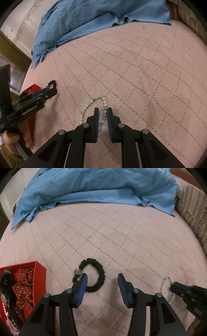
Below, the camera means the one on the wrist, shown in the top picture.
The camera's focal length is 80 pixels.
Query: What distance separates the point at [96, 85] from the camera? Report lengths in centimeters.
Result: 15.3 centimeters, roughly.
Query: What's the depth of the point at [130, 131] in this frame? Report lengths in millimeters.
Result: I'd estimate 67 millimeters.
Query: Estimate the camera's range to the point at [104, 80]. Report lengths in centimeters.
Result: About 15.1 centimeters from the camera.
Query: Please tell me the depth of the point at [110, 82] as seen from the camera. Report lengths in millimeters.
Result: 146 millimeters, roughly.
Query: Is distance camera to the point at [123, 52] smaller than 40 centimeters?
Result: yes
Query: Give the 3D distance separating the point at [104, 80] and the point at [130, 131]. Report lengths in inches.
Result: Close to 4.1 inches.
